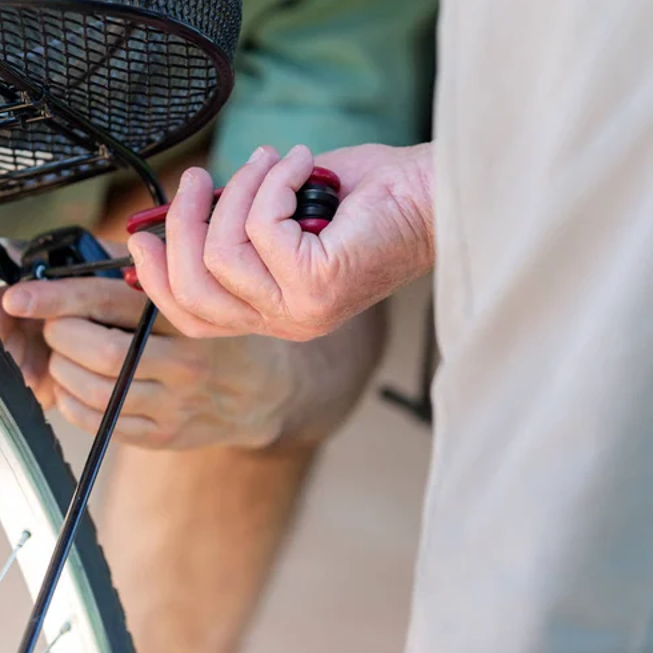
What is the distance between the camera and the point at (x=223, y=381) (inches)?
37.7in
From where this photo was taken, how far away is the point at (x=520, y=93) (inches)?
25.0in
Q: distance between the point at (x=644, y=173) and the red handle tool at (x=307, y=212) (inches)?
8.0in
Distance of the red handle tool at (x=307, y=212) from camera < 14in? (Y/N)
N
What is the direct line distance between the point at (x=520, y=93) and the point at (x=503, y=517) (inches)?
6.7in
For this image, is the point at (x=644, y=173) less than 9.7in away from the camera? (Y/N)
N
